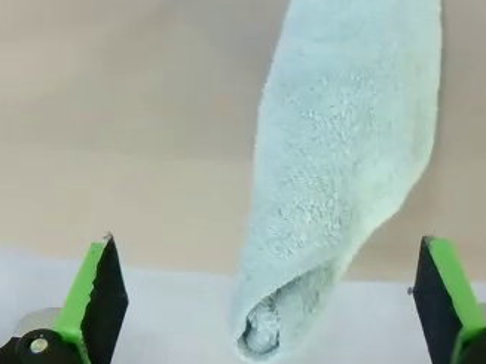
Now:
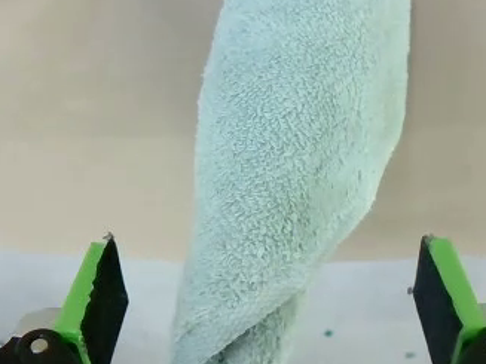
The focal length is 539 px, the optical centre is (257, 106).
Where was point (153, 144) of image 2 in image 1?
[205, 166]
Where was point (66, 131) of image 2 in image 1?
[124, 149]
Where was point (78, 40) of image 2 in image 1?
[142, 67]
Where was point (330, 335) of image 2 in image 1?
out of view
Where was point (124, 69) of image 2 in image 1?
[183, 95]
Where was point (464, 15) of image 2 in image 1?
out of view
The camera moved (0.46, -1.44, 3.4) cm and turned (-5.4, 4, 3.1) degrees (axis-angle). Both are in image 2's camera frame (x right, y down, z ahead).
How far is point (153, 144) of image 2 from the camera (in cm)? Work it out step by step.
In image 1: (205, 166)
Lens distortion: small
Corrected for the turn = (205, 166) rotated by (5.4, -4, -3.1) degrees = (169, 119)
Disparity in y = 119 − 144 = -25 px
Pixels from centre = 119 − 106 = 13 px
Depth = (focal length × move down − pixels from centre × move ahead) / disparity = (539 × (-1.44) − 13 × 3.4) / (-25) = (-776.16 − 44.2) / (-25) = -820.36 / (-25) = 32.8 cm
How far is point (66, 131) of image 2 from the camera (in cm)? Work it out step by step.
In image 1: (124, 149)
Lens distortion: too large to triangulate
Depth ≈ 33.4 cm
